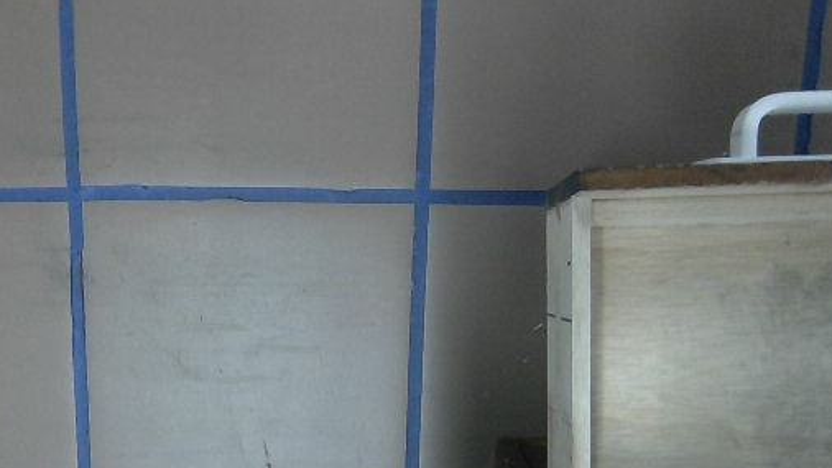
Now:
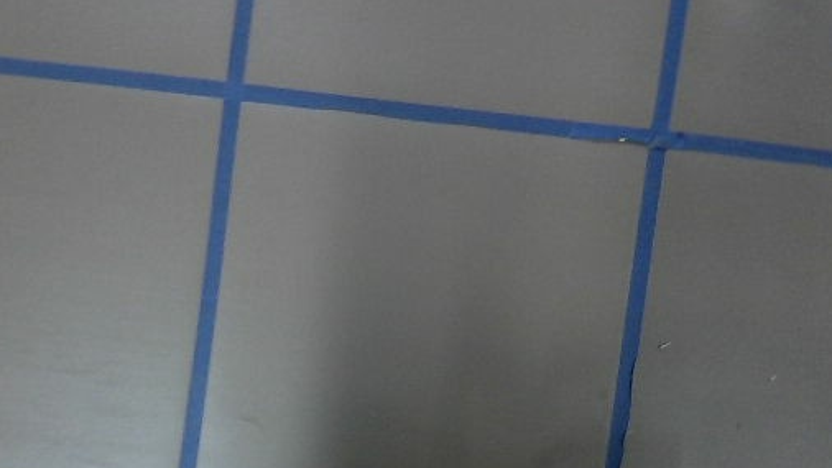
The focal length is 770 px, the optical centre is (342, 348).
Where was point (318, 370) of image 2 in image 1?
[532, 57]
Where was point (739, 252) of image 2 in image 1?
out of view
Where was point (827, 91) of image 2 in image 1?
out of view
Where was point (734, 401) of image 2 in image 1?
out of view
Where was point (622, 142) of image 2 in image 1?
out of view
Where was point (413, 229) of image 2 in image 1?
out of view
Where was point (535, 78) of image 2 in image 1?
out of view
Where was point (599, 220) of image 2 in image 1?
out of view
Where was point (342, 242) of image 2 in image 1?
out of view
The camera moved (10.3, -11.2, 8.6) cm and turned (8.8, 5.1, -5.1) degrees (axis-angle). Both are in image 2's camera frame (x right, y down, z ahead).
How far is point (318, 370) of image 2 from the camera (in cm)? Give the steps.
In image 1: (532, 57)
Lens distortion: small
With the camera's turn undone = (532, 57) rotated by (-8.8, -5.1, 5.1) degrees = (473, 203)
Disparity in y = 203 - 370 = -167 px
Pixels from centre = 203 - 348 = -145 px
Depth = (focal length × move down - pixels from centre × move ahead) / disparity = (770 × (-11.2) - (-145) × 8.6) / (-167) = (-8624 - (-1247)) / (-167) = -7377 / (-167) = 44.2 cm
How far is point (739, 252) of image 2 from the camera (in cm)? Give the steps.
In image 1: out of view, so can't triangulate
Depth by eye ≈ 43.8 cm
